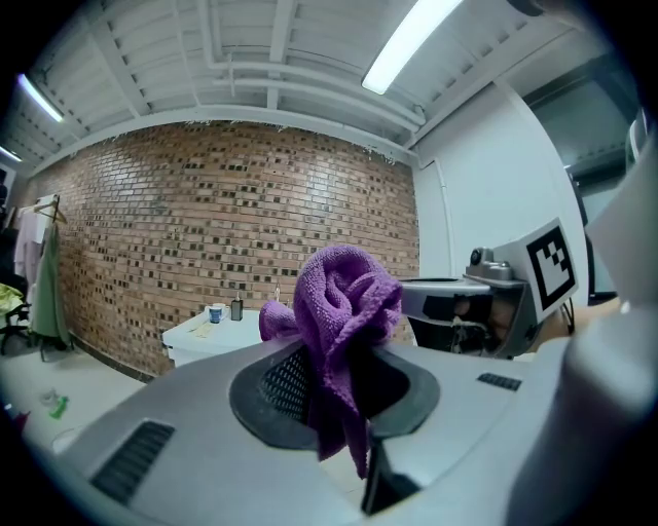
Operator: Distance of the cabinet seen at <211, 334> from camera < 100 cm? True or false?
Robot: true
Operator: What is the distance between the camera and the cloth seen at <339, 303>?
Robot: 7.8 cm
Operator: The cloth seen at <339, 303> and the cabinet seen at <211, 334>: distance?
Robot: 85.0 cm
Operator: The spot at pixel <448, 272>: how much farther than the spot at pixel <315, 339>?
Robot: 107.3 cm
